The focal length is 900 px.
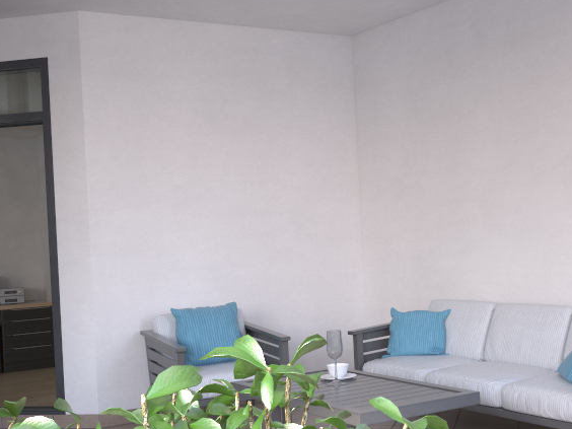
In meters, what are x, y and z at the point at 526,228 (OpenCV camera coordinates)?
(1.58, 0.09, 5.82)

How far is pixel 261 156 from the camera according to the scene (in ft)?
23.0

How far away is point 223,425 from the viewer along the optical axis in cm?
104

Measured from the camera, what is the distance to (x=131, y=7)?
6320 millimetres

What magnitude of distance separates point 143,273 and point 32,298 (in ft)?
16.0

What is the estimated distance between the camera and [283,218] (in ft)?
23.3

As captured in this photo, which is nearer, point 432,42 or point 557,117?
point 557,117

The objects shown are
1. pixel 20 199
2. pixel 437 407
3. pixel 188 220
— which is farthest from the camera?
pixel 20 199

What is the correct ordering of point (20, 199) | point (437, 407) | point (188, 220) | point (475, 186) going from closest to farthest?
point (437, 407)
point (475, 186)
point (188, 220)
point (20, 199)

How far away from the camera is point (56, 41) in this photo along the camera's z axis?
21.0 feet

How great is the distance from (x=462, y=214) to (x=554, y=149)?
3.16 ft

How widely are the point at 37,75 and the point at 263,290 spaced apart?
7.47 feet

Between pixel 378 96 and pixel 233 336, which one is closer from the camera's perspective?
pixel 233 336

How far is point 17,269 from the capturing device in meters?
10.8

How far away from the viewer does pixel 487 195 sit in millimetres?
6133

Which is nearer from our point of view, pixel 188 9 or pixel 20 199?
pixel 188 9

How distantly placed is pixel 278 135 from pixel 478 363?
254 cm

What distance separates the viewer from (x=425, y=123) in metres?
6.69

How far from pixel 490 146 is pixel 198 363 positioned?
97.6 inches

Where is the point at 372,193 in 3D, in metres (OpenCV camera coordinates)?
(0.71, -0.17, 7.30)

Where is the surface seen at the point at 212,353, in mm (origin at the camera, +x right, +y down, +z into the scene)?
(-72, 136, 881)

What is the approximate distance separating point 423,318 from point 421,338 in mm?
148

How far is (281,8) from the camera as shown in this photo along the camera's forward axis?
256 inches
